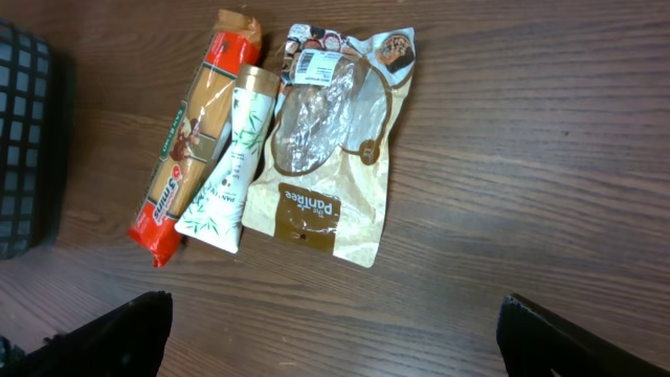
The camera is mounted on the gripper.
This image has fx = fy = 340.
From the camera's view, does the long orange spaghetti pack add to the count of things on the gripper's left side? Answer: yes
To start with the rightmost of the two items in the image, which should the arm pick up, the pasta packet at (317,192) or the long orange spaghetti pack? Answer: the pasta packet
